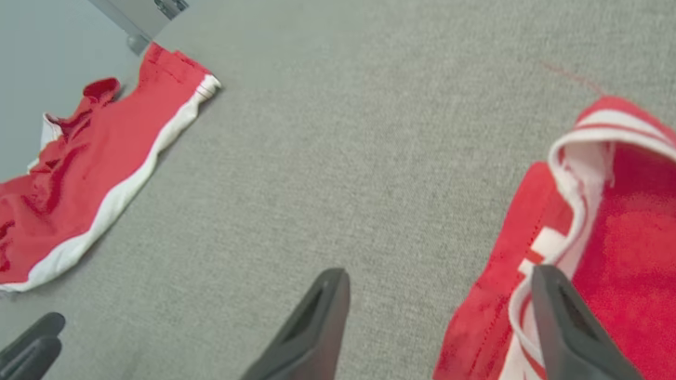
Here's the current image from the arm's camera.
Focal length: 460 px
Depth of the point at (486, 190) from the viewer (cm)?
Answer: 19.1 cm
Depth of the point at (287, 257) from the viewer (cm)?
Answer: 24.5 cm
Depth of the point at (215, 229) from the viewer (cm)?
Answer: 29.8 cm
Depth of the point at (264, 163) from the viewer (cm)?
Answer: 30.2 cm
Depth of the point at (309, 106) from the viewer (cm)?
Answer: 30.6 cm
